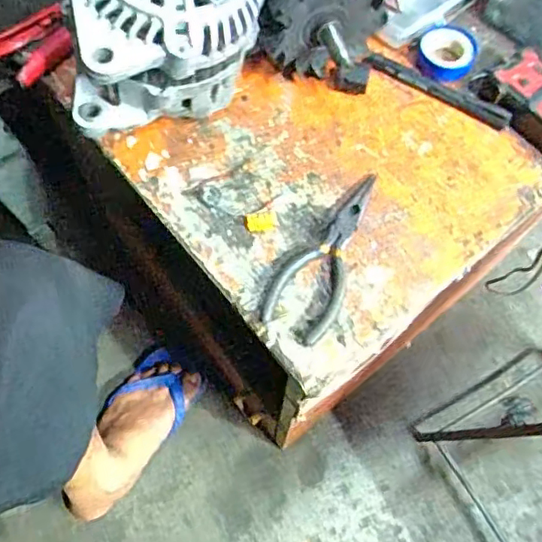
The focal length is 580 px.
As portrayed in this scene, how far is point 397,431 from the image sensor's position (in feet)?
2.911

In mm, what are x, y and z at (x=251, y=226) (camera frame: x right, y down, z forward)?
(-16, -35, 460)

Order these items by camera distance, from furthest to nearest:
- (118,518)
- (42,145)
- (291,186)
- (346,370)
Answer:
(118,518)
(42,145)
(291,186)
(346,370)

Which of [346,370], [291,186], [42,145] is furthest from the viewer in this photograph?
[42,145]

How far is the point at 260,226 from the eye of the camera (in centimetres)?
45.8

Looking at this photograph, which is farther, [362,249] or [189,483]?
[189,483]

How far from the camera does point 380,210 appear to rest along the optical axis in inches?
18.45

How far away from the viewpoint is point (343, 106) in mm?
513

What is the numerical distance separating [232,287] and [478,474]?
61.0 cm

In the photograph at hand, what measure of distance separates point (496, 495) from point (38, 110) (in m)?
0.806

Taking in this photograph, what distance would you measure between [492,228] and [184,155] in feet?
0.852

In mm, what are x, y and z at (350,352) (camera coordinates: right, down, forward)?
(58, 59, 425)

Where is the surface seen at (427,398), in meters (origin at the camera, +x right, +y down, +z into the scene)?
(0.242, 0.198, 0.907)

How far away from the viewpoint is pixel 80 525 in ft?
2.713

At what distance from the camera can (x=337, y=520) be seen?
2.761 feet

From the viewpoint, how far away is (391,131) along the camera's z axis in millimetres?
501

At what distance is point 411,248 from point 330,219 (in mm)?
68

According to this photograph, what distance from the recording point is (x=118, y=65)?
381 millimetres

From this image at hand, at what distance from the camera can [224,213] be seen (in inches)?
18.48

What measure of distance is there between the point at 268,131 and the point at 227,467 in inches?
21.68

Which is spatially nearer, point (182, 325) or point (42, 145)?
point (42, 145)

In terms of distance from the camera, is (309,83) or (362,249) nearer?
(362,249)

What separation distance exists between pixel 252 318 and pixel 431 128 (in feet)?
0.757
